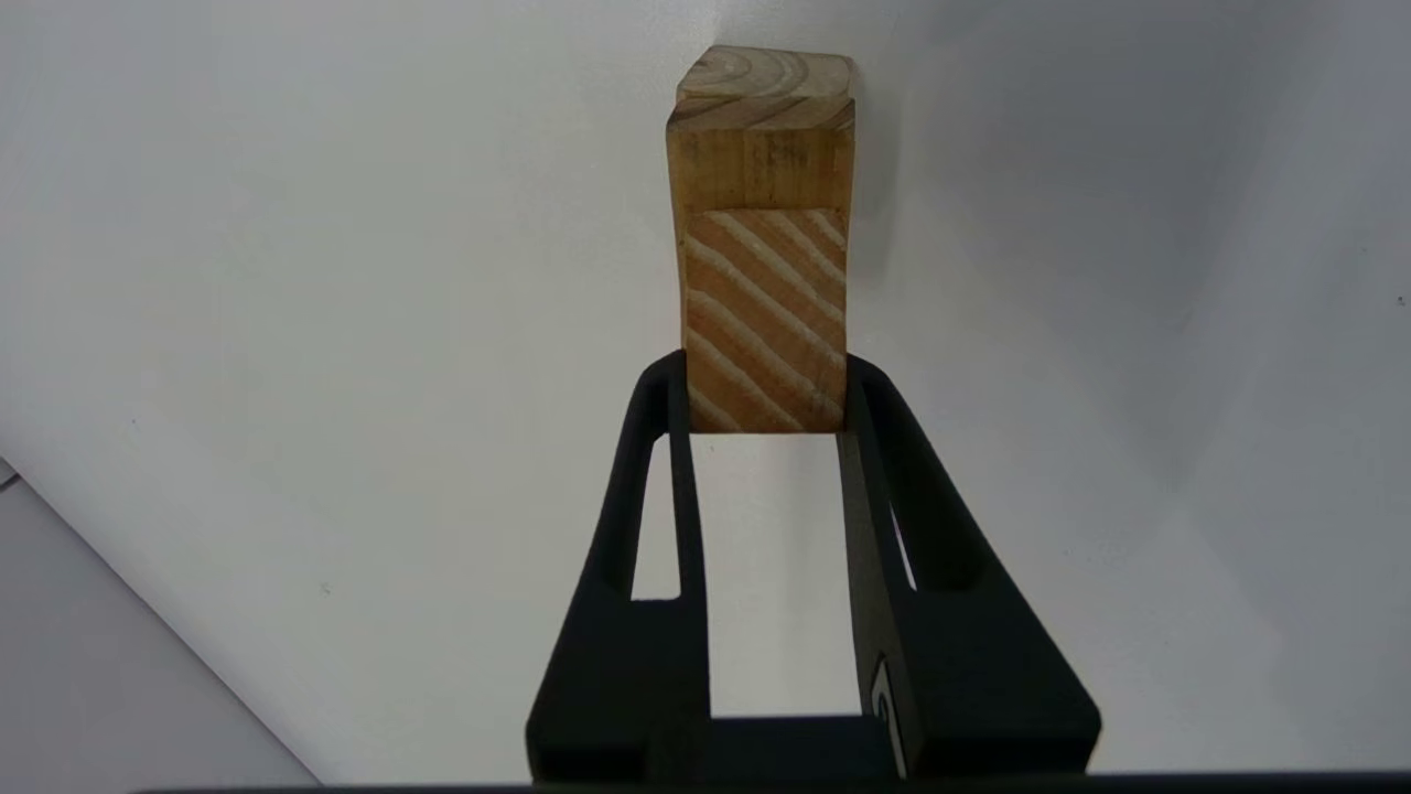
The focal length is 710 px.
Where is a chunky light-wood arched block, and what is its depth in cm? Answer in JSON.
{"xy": [763, 275], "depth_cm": 10.3}
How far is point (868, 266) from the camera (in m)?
0.162
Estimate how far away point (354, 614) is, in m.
0.356
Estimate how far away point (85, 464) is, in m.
0.322
